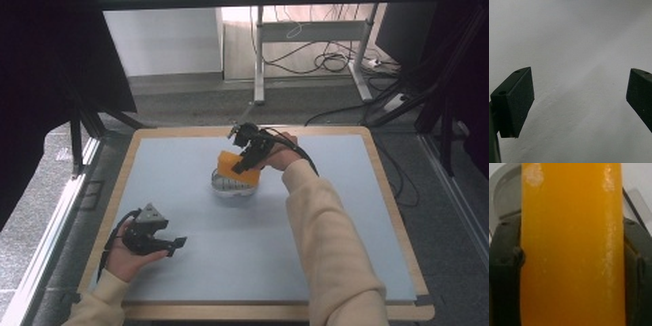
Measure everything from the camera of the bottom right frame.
[INFO] the orange sponge seen at column 573, row 229 z-depth: 8 centimetres
[INFO] distance camera to the spot at pixel column 594, row 233: 8 centimetres
[INFO] point-to-point distance the orange sponge seen at column 573, row 229–the spot at pixel column 612, row 224: 1 centimetre
[INFO] measured depth of the spot at pixel column 604, row 229: 8 centimetres
